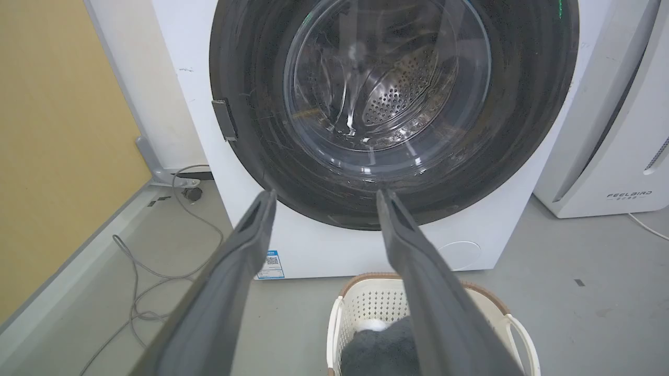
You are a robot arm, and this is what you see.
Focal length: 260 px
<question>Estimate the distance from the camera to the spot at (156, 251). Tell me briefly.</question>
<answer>Estimated at 31.6 inches.</answer>
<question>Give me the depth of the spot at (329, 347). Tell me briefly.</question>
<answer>Somewhere near 15.1 inches.</answer>
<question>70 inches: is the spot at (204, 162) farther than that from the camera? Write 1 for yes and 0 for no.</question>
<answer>0</answer>
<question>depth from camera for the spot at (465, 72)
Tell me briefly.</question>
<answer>Approximately 15.6 inches.</answer>
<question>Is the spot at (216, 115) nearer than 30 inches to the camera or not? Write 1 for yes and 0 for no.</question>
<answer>1</answer>
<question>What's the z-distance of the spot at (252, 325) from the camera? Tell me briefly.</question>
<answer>Somewhere near 23.1 inches.</answer>
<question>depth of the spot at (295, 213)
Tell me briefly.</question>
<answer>It's about 20.3 inches away.</answer>
